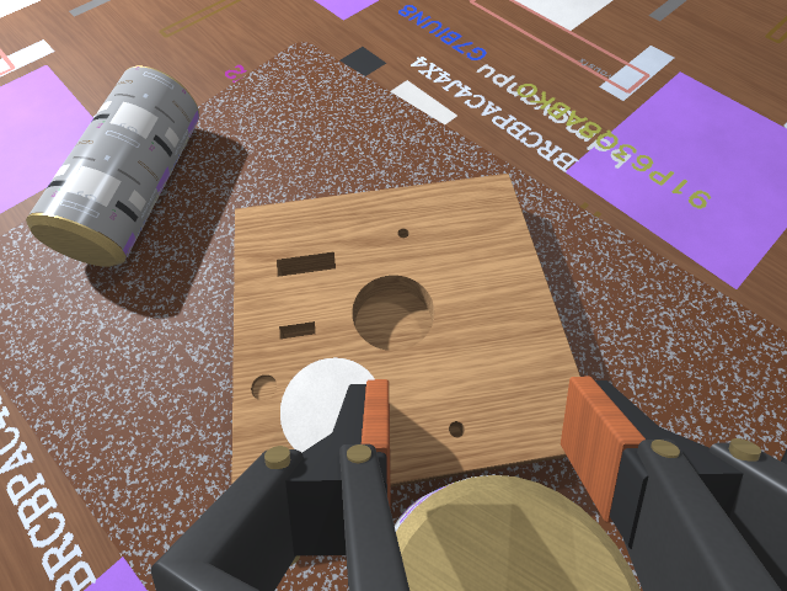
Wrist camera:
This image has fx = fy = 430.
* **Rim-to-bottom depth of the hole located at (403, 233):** 0.3 inches
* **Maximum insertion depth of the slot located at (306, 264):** 0.7 inches
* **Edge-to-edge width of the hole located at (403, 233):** 0.3 inches
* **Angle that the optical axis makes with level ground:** 64°
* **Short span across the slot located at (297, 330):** 0.3 inches
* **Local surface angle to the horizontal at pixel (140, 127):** 40°
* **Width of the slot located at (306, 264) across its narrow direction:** 0.5 inches
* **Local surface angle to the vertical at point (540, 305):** 90°
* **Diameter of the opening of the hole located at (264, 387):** 0.5 inches
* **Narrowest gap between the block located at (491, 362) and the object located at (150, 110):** 2.4 inches
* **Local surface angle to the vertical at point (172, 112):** 25°
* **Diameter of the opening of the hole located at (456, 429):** 0.3 inches
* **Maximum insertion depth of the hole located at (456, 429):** 0.5 inches
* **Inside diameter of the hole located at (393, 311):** 1.8 inches
